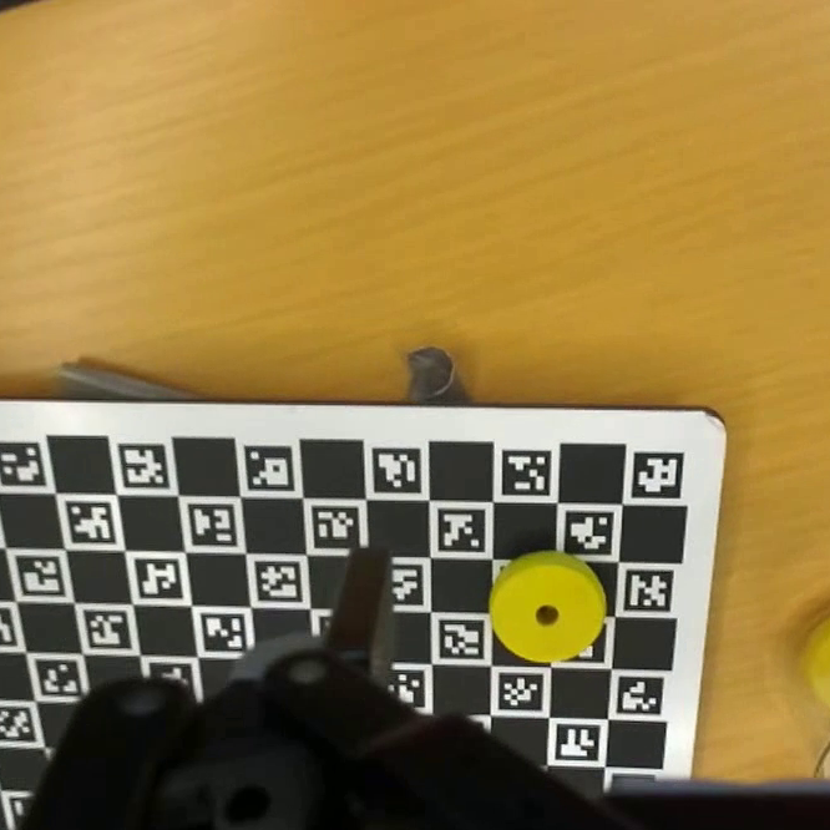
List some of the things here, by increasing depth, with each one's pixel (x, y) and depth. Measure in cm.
gray metal piece: [434, 376]; 28.5 cm
gray metal piece: [82, 380]; 29.2 cm
yellow round disc: [546, 606]; 29.6 cm

